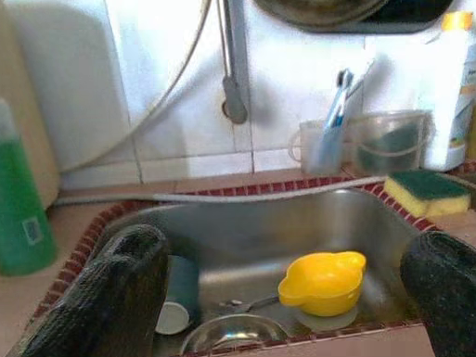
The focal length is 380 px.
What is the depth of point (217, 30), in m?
0.541
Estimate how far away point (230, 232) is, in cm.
58.8
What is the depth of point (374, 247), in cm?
55.1
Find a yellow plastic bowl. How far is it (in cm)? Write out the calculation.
Location: (322, 285)
Endpoints: (280, 284), (361, 284)
Span in the image = 361 − 280 = 81 px
Actual span ≈ 10.9 cm
Depth = focal length × actual span / span in the image = 380 × 10.9 / 81 = 51.1 cm
